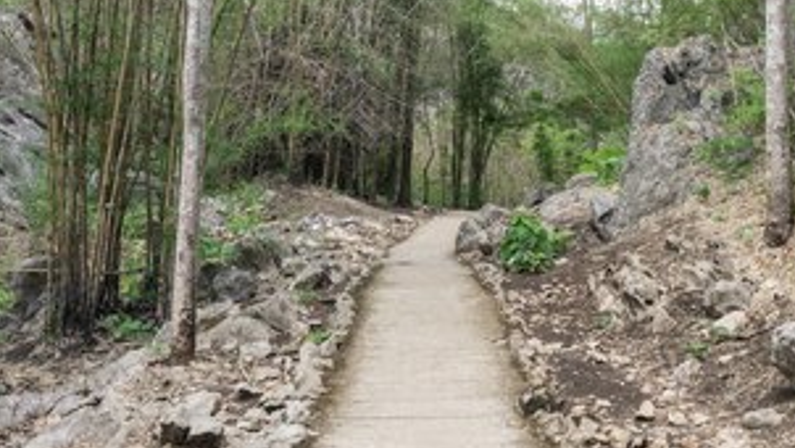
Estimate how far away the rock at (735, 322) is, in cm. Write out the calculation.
Opposite edges: (709, 327), (754, 323)
Actual span ≈ 21.2 cm
Apparent span = √((754 - 709)² + (327 - 323)²) = 45 px
Focal length ≈ 1070 px
Distance = focal length · actual span / apparent span = 1070 · 21.2 / 45 = 504.1 cm
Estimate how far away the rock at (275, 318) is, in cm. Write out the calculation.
Opposite edges: (256, 302), (304, 336)
Actual span ≈ 33.7 cm
Apparent span = √((304 - 256)² + (336 - 302)²) = 59 px
Distance = focal length · actual span / apparent span = 1070 · 33.7 / 59 = 611.2 cm
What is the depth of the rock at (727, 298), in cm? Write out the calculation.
Opposite edges: (703, 297), (751, 297)
Actual span ≈ 24.1 cm
Apparent span = 751 - 703 = 48 px
Distance = focal length · actual span / apparent span = 1070 · 24.1 / 48 = 537.2 cm
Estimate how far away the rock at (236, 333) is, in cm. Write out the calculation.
Opposite edges: (200, 333), (275, 338)
Actual span ≈ 40.6 cm
Apparent span = √((275 - 200)² + (338 - 333)²) = 75 px
Distance = focal length · actual span / apparent span = 1070 · 40.6 / 75 = 579.2 cm
